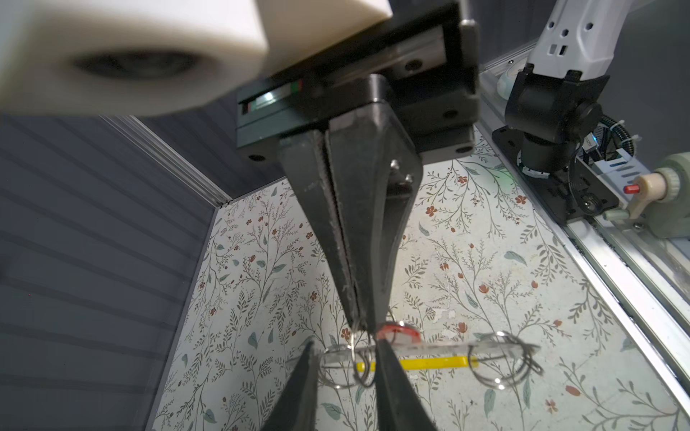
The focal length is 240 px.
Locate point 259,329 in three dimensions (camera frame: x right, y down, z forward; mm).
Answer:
(-158, 195, 444)

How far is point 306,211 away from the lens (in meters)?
0.097

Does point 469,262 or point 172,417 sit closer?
point 469,262

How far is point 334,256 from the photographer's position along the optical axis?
0.315 feet

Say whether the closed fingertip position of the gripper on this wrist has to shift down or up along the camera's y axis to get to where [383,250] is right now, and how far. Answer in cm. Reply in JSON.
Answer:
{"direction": "up", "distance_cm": 3.6}

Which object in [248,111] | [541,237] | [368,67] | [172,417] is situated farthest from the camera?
[172,417]

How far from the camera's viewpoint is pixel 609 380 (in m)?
0.238

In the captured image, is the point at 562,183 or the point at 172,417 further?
the point at 172,417

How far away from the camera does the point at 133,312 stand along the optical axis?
1.627 ft

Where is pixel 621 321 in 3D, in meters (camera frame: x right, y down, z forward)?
(0.293, 0.105, 0.255)

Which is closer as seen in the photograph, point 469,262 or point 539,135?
point 539,135

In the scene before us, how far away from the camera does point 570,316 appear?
274 millimetres

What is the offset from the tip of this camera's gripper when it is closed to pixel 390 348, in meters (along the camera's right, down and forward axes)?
(0.017, -0.006, -0.008)

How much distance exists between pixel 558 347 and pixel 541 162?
0.225 meters

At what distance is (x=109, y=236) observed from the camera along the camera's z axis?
498 millimetres

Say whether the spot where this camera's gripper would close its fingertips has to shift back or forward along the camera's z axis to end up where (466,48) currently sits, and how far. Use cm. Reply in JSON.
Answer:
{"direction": "back", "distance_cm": 1.9}

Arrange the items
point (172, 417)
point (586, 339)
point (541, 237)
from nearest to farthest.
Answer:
point (586, 339) < point (541, 237) < point (172, 417)

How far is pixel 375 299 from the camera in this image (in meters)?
0.095

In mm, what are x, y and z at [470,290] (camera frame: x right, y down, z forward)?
(171, 96, 331)

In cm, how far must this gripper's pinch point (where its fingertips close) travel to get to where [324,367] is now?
30.0

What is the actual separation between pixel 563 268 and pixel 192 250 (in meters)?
0.783

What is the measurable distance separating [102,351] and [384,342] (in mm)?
599

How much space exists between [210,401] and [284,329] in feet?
0.536

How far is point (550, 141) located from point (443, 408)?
324 mm

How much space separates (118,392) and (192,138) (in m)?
0.532

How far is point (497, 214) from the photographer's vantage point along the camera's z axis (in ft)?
1.214

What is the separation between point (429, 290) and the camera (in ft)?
1.164
